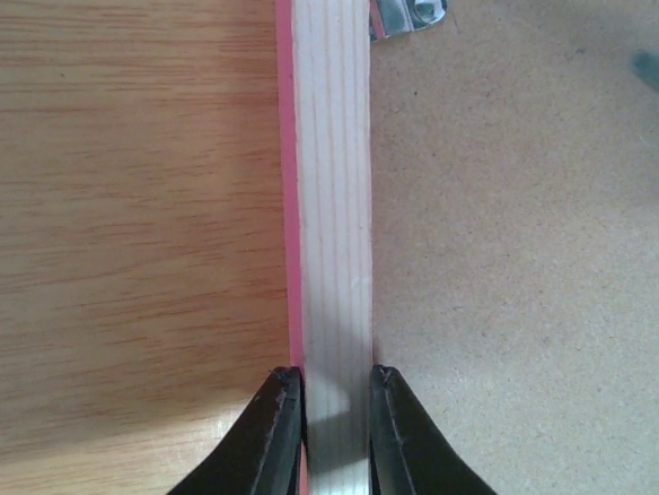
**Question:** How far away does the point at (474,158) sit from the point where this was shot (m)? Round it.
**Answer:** Close to 0.10 m.

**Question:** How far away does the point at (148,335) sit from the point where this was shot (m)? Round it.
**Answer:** Close to 0.10 m.

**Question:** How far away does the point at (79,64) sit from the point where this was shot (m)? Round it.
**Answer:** Close to 0.08 m.

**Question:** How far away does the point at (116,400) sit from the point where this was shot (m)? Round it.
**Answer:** Close to 0.10 m.

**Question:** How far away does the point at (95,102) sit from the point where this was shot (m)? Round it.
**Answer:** Close to 0.09 m.

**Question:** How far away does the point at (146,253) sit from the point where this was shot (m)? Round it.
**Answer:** Close to 0.09 m.

